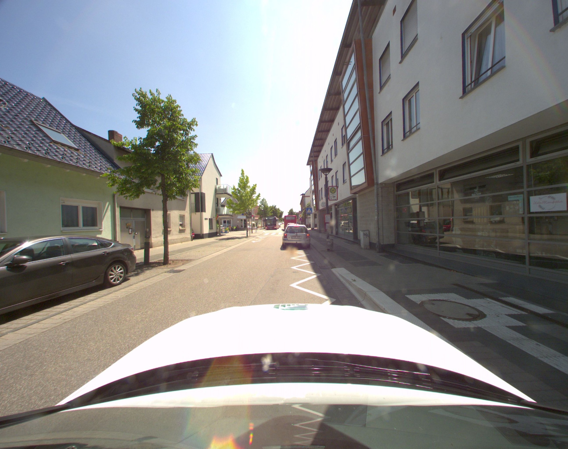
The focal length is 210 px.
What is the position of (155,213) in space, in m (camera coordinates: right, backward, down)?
(-9.80, -15.71, -0.69)

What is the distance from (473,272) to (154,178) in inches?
405

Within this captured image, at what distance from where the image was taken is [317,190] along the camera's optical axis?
2995 cm

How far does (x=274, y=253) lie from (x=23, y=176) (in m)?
9.91

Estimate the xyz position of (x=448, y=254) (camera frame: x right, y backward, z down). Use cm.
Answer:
(517, -684, 99)

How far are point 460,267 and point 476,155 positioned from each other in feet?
10.0

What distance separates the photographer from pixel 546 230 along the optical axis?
191 inches

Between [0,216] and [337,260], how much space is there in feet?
39.1

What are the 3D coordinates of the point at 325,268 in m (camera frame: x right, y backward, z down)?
(1.25, -7.11, 1.50)

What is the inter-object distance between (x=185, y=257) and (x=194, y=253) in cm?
119

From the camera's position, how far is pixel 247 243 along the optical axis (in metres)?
16.8

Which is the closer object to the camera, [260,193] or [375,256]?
[375,256]

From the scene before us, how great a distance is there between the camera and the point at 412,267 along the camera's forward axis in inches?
248

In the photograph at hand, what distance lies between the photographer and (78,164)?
8882 mm

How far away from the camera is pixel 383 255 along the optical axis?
29.5 feet

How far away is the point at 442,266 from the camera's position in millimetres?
6027

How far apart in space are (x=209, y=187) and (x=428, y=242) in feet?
80.2

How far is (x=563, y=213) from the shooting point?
4086mm

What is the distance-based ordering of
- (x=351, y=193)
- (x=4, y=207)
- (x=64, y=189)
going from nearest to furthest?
(x=4, y=207) → (x=64, y=189) → (x=351, y=193)

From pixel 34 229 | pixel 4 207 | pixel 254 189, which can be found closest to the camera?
pixel 4 207

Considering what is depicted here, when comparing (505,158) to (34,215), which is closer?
(505,158)

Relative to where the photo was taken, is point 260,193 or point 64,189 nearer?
point 64,189

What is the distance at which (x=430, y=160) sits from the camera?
632 cm
